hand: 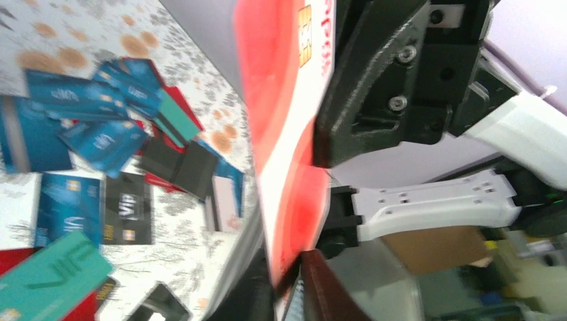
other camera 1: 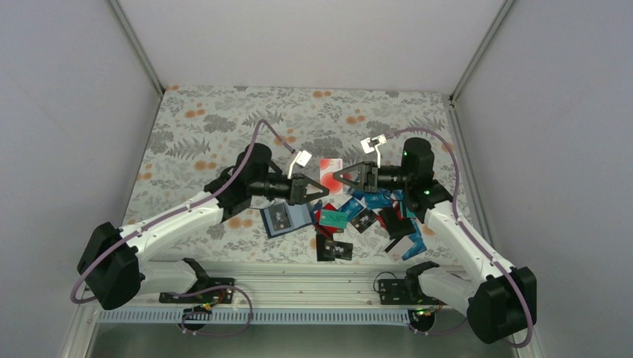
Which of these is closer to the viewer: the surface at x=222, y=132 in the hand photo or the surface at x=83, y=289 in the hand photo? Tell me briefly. The surface at x=83, y=289 in the hand photo is nearer.
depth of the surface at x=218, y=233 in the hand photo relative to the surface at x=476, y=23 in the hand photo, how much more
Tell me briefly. I'd say 281 millimeters.
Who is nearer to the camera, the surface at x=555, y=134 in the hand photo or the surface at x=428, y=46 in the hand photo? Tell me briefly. I'd say the surface at x=428, y=46 in the hand photo.
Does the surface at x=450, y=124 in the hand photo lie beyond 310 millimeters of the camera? no
